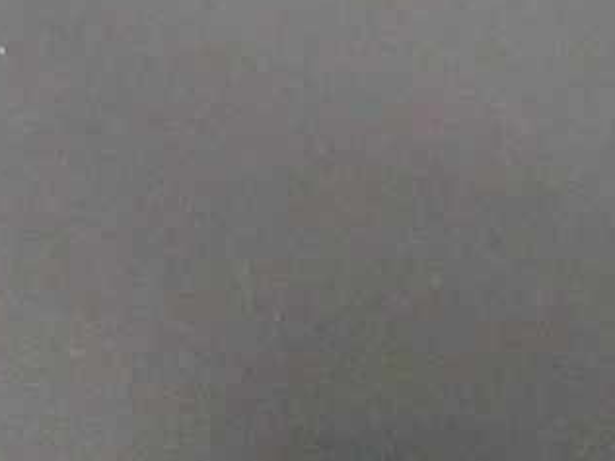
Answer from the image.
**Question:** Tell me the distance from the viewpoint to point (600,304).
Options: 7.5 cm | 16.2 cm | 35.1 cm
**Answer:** 16.2 cm

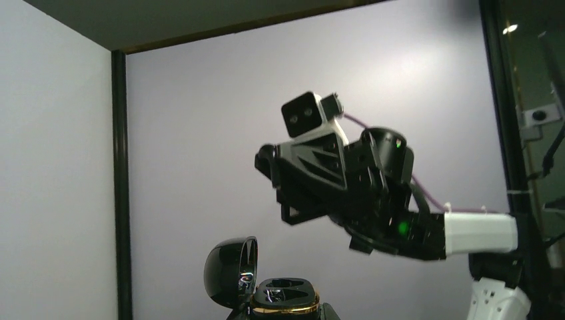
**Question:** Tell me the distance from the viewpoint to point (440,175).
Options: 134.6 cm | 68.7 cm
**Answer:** 68.7 cm

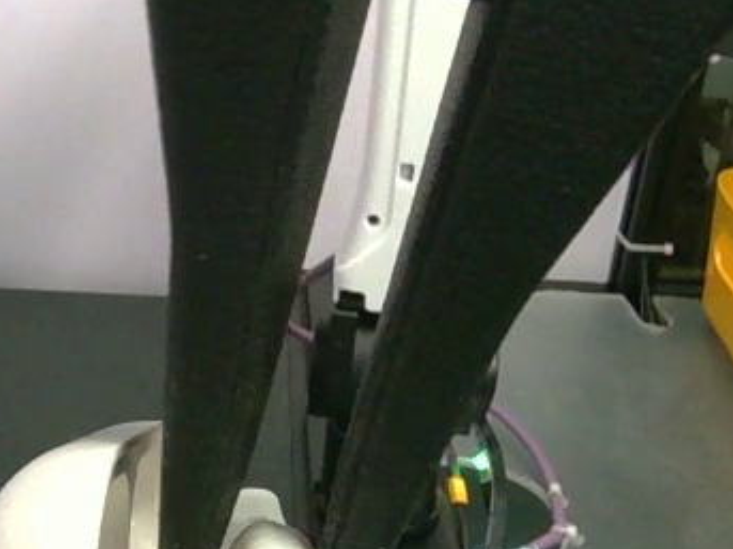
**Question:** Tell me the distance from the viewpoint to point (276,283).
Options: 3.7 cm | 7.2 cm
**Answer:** 7.2 cm

